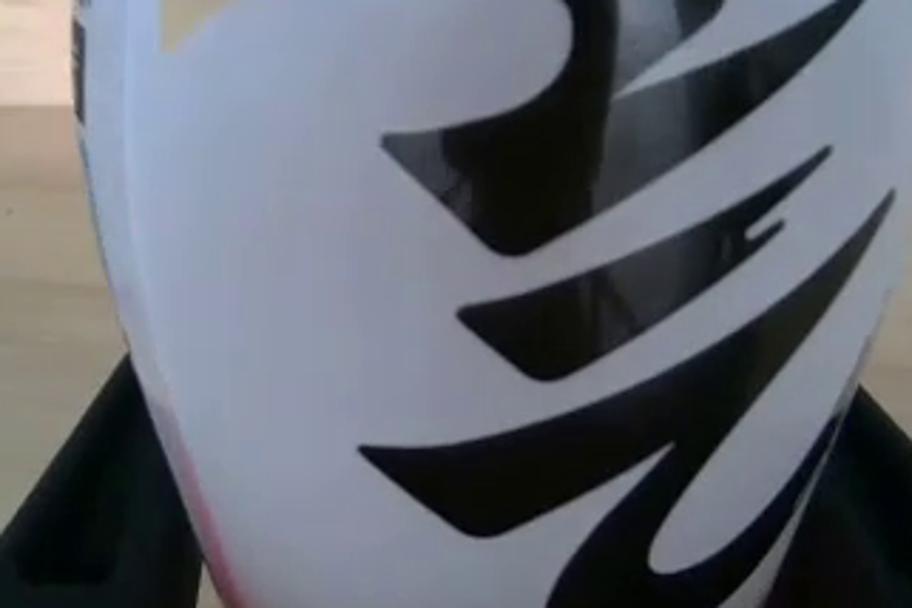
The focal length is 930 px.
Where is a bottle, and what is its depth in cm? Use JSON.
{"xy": [507, 69], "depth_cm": 5.7}
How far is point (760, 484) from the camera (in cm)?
7.5
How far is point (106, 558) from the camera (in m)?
0.085
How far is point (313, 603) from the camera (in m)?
0.077
